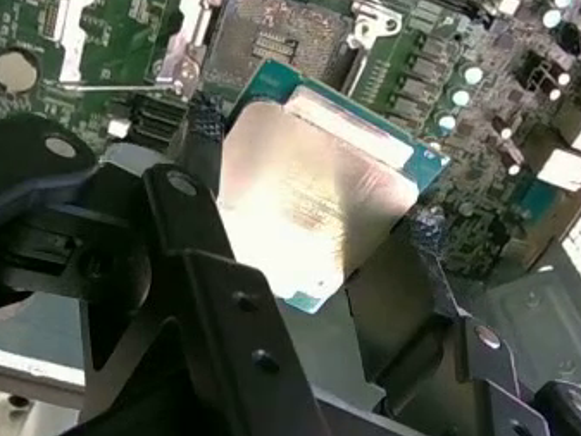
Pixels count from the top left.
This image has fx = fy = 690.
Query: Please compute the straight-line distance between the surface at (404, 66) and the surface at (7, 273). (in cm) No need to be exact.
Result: 26 cm.
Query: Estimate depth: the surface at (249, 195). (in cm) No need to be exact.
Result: 15 cm.
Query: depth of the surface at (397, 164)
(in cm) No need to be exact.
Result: 14 cm.
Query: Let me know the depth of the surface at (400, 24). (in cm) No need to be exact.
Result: 32 cm.
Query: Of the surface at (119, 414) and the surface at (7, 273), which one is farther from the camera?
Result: The surface at (7, 273).
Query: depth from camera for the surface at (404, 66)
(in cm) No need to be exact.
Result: 33 cm.
